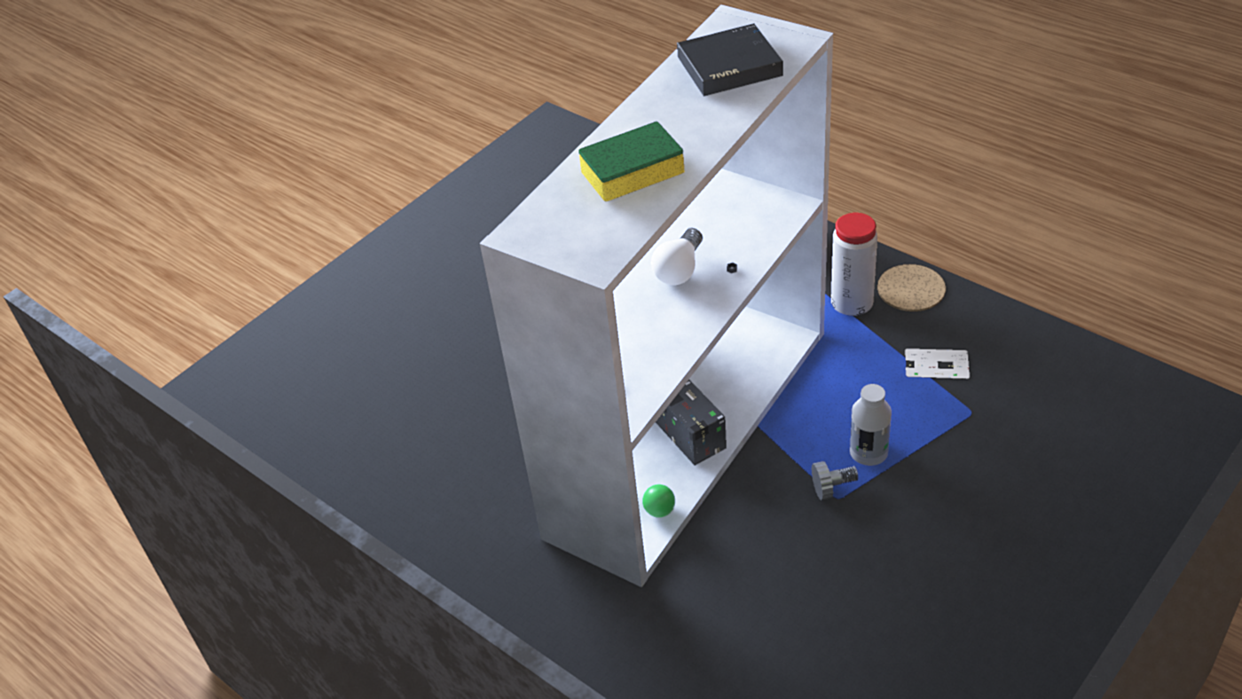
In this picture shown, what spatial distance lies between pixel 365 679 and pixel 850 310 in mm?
851

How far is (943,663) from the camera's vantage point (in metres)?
1.573

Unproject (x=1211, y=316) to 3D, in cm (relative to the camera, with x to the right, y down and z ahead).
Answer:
(121.3, -6.8, 278.5)

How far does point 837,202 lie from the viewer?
123.63 inches

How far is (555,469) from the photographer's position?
1610mm

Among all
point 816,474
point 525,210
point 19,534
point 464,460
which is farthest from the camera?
point 19,534

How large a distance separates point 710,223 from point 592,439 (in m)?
0.389

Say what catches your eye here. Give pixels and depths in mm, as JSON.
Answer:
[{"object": "bottle", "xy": [870, 427], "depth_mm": 1734}, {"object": "bolt", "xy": [830, 478], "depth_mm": 1725}]

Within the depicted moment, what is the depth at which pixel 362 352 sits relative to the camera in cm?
202.3

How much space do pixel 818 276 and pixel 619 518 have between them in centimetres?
49.0

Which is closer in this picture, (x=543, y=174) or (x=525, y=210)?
(x=525, y=210)

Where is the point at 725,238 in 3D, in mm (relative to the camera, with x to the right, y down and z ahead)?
(134, -143, 1740)

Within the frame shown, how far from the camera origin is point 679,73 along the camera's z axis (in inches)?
62.25

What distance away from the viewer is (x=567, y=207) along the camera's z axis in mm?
1424

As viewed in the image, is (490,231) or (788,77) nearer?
(788,77)

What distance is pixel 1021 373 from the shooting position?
1.883 meters

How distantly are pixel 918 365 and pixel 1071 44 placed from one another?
1946 mm

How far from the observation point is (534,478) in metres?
1.653
